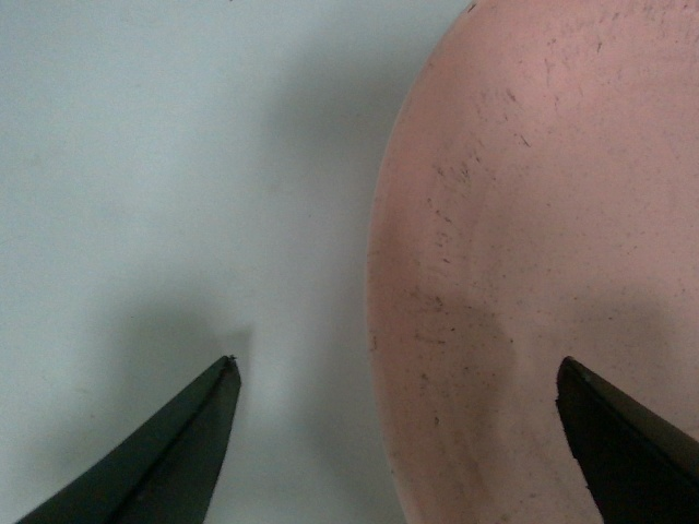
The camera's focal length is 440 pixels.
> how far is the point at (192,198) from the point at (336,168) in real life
~0.041 m
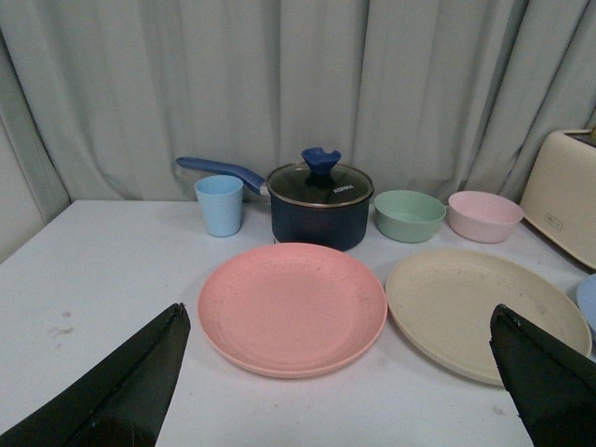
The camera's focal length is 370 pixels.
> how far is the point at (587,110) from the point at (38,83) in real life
~0.873 m
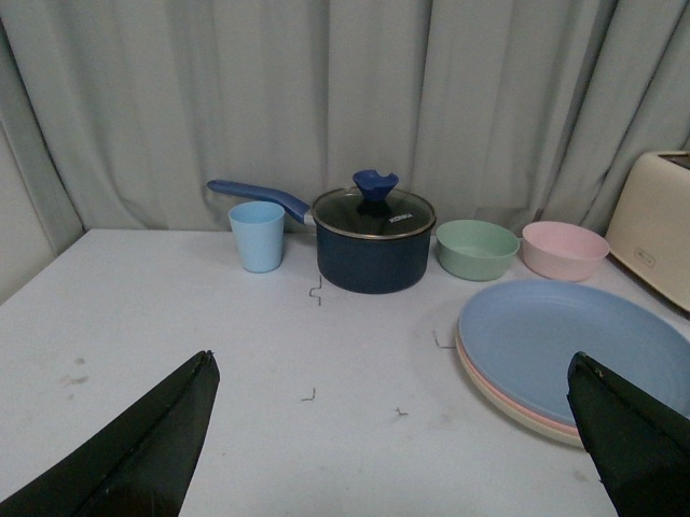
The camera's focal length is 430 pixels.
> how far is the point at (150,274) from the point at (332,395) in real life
~0.340 m
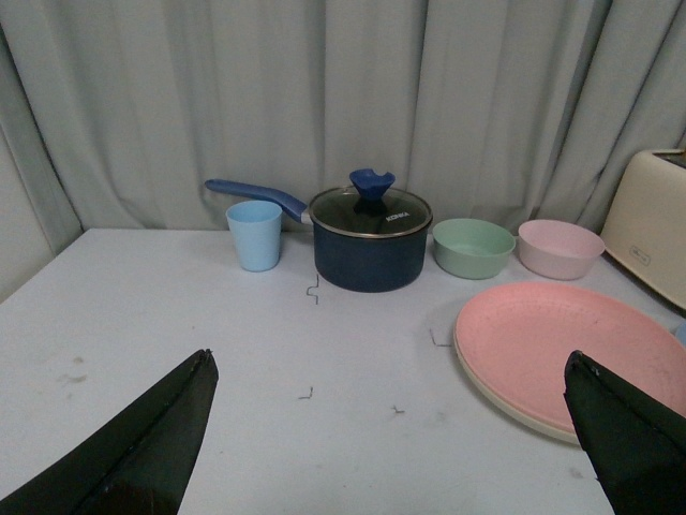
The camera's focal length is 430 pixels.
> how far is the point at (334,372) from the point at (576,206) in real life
~0.496 m
